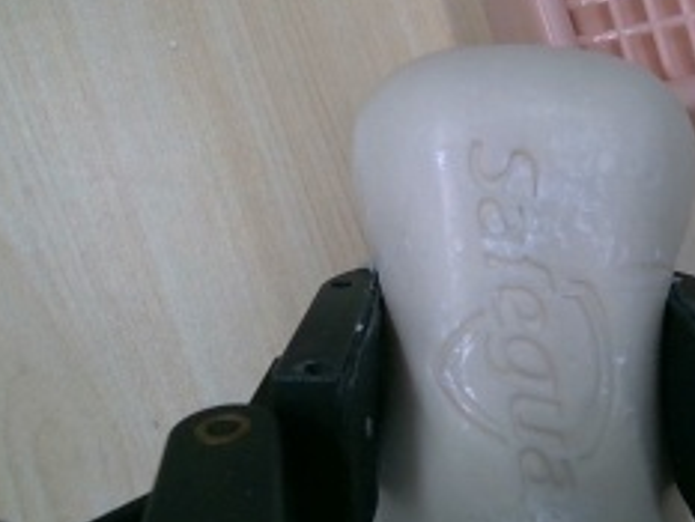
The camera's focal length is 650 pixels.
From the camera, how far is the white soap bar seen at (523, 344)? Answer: 6.5 cm
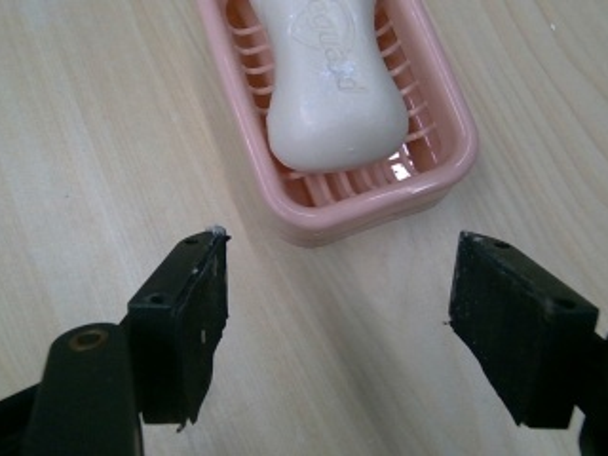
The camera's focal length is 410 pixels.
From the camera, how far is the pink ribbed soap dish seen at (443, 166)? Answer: 15.3 cm
